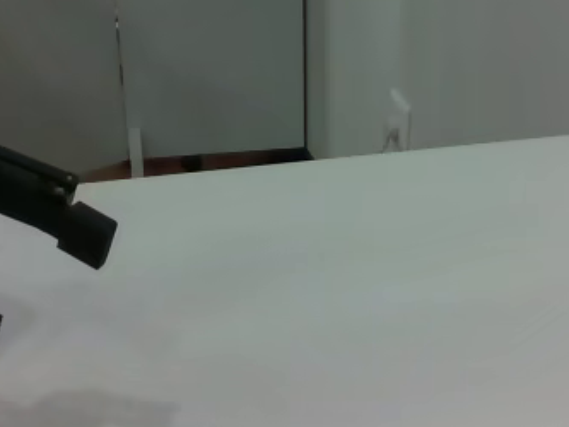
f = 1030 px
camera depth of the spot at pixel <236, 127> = 1.780 metres
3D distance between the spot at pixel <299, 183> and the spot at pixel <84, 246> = 0.284 metres
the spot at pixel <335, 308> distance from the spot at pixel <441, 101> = 0.661 metres
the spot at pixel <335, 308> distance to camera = 0.548 metres
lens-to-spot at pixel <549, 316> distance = 0.541 metres
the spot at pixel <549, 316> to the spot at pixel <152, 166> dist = 1.335 metres
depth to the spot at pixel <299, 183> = 0.674 metres
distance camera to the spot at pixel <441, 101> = 1.167 metres
